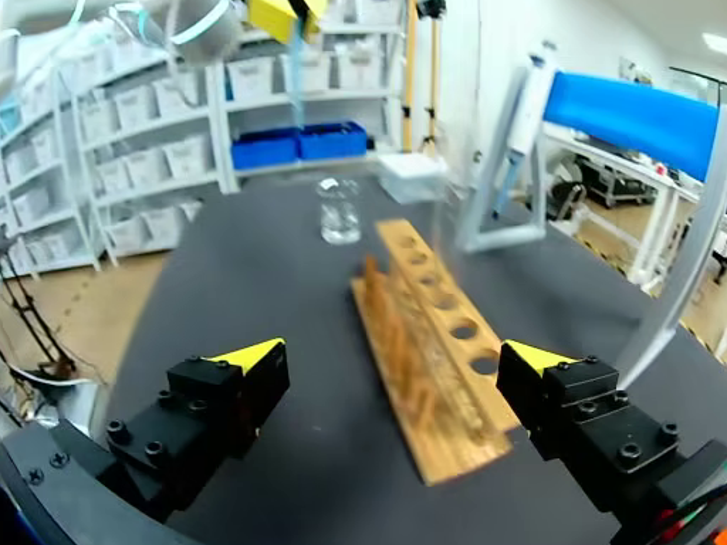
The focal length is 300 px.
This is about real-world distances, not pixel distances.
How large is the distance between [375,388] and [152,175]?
2.051 m

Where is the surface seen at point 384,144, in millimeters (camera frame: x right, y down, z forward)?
(131, -885, 1935)

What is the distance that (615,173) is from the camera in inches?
81.56

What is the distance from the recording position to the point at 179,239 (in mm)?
500

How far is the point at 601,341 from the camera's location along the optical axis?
0.824 ft

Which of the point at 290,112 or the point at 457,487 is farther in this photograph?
the point at 290,112

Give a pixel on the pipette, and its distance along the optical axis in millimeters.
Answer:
(516, 155), 291 millimeters

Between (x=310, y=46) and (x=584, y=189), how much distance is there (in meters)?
1.695

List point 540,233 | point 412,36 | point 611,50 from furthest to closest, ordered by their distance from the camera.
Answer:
point 611,50, point 412,36, point 540,233

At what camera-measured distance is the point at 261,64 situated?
1367mm

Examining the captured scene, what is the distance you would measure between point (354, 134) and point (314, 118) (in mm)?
650

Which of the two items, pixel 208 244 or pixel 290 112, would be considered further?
pixel 290 112

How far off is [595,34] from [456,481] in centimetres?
422.7

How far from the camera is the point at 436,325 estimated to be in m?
0.196

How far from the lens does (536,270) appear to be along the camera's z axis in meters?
0.373

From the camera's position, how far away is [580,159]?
7.993ft

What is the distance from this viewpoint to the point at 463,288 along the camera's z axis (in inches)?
13.98

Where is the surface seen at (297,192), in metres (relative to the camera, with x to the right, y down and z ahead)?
(-0.154, -0.180, 0.658)
